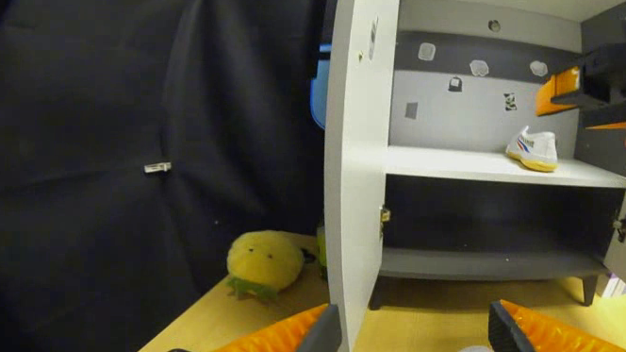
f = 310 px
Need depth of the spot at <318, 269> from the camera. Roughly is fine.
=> 70cm
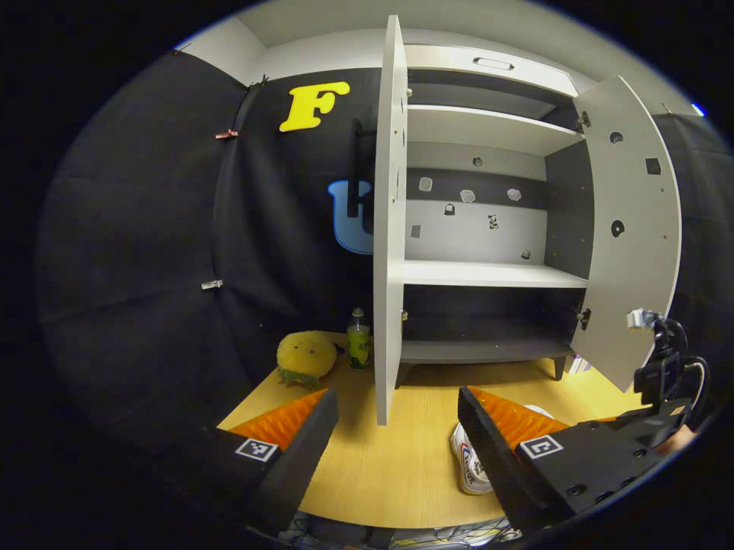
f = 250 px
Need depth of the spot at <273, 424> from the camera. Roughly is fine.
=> 10cm
